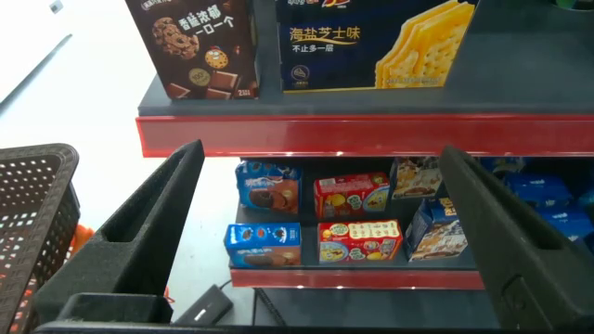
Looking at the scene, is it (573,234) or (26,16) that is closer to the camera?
(573,234)

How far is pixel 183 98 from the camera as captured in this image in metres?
0.284

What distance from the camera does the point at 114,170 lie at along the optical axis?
142.3 centimetres

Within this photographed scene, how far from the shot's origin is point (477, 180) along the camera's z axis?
104 mm

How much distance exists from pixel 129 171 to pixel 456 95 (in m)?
1.474

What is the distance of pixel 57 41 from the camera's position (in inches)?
80.93

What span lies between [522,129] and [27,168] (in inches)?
20.13

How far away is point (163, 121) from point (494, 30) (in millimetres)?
388

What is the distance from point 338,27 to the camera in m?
0.240

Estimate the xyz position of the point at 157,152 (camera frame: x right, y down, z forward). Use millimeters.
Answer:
(-133, -18, 290)

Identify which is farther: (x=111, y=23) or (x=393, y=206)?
(x=111, y=23)

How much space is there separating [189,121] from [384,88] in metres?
0.185

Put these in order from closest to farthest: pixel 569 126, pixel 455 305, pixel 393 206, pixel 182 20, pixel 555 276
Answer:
pixel 555 276 → pixel 182 20 → pixel 569 126 → pixel 393 206 → pixel 455 305

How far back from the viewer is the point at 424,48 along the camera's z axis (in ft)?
0.844

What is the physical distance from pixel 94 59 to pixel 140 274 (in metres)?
2.404

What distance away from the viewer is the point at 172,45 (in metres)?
0.242

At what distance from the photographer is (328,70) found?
0.271 meters

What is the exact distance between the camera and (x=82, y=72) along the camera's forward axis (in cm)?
188.6

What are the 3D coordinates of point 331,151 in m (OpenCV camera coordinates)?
(0.034, -0.019, 0.294)

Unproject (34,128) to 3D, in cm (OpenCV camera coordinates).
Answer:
(-138.7, -22.5, 159.7)

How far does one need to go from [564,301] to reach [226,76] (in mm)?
257

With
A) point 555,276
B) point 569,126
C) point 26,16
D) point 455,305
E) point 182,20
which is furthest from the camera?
point 26,16

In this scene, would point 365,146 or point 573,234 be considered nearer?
point 365,146
